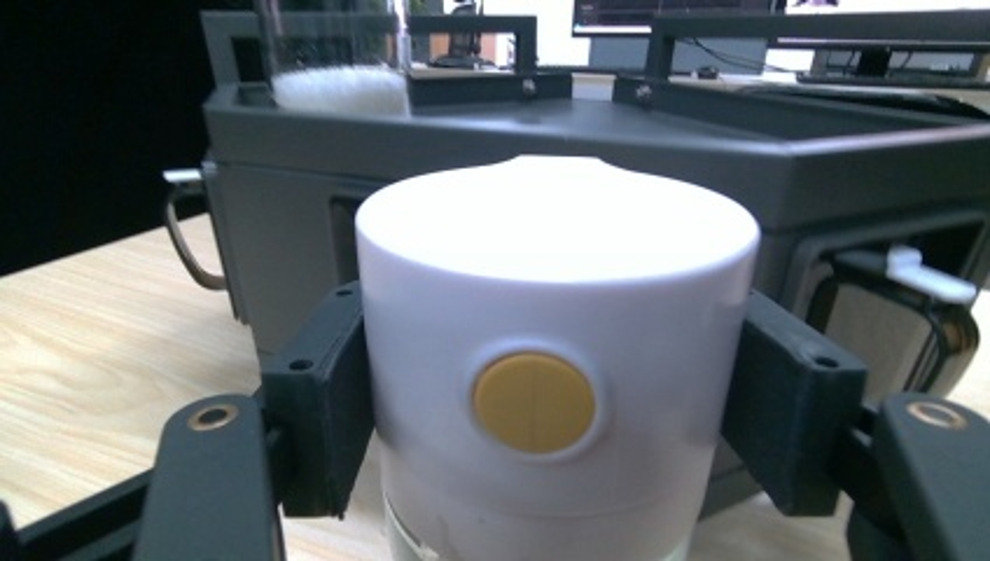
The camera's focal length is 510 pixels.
Query: How far into the scene is the round yellow button at (549, 386), counting from the camera? Use millimetres. Roughly is fine. Reply in plain English.
Result: Around 60 mm.
Query: Estimate the round yellow button at (549, 386)'s real width, not how big it looks in the image. Use millimetres. Roughly is fine. Reply in plain English.
Result: I'd estimate 15 mm.
